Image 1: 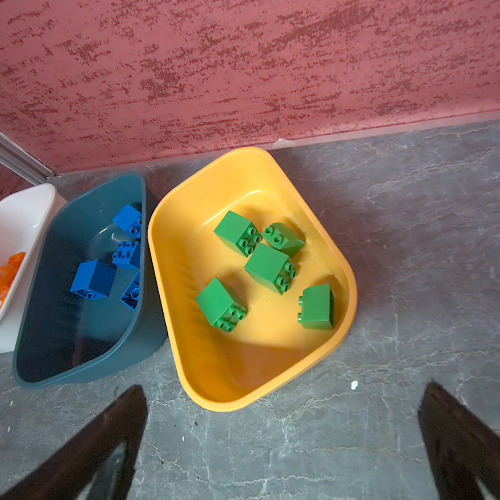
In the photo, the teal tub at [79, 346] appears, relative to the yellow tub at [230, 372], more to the left.
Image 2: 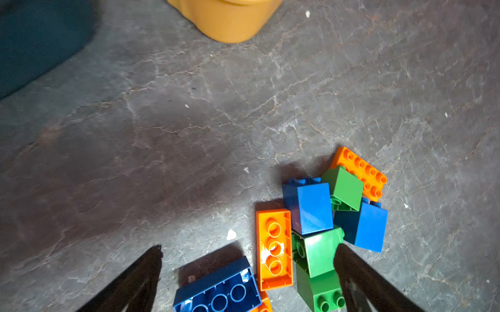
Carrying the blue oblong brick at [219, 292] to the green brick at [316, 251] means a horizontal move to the right in the frame.
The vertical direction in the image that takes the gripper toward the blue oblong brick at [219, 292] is down.
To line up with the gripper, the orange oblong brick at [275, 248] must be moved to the left in this image.
